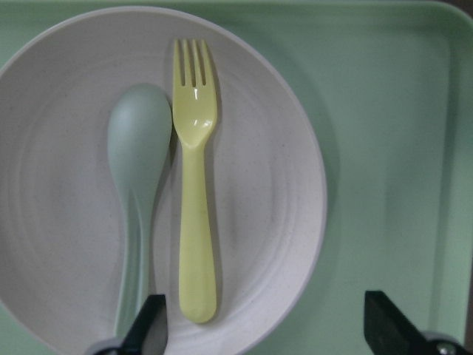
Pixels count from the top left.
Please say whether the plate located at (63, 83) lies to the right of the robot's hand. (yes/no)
No.
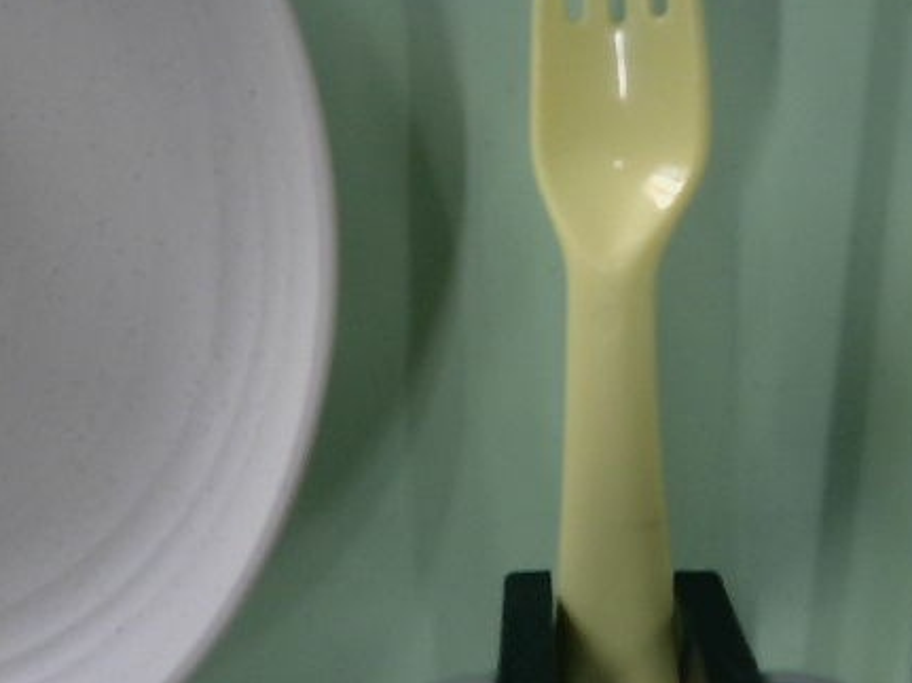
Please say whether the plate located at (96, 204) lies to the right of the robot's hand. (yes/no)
No.
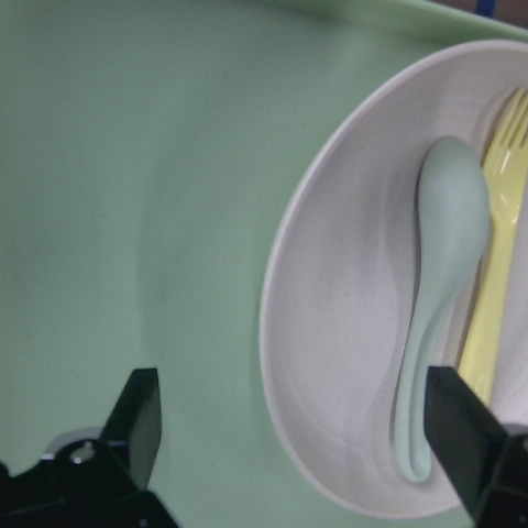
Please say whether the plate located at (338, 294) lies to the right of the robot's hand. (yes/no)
Yes.
